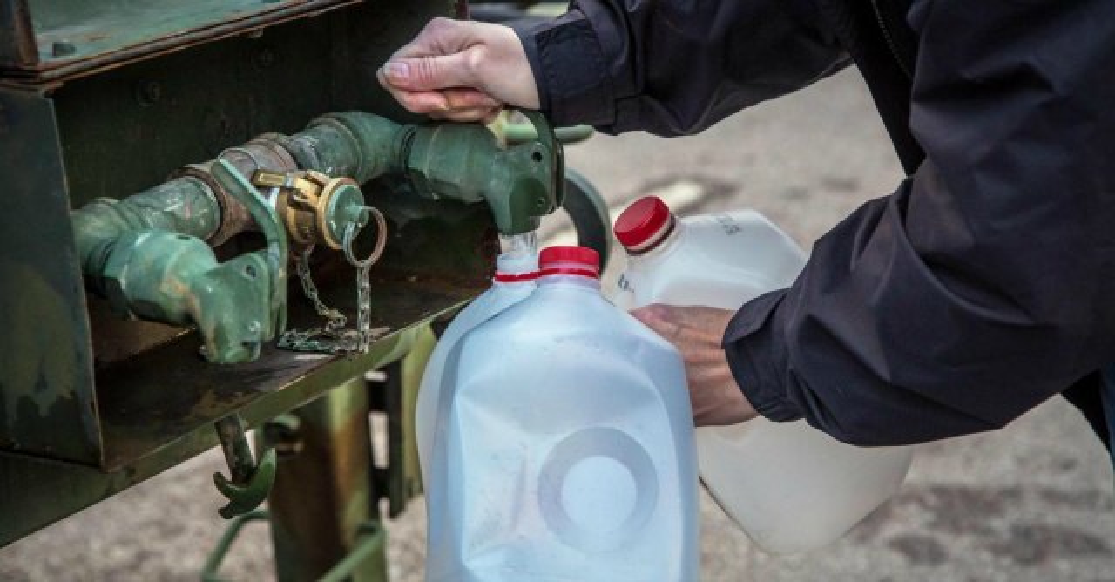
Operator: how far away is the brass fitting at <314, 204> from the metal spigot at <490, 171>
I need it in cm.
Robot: 19
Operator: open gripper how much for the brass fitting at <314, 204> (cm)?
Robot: 5
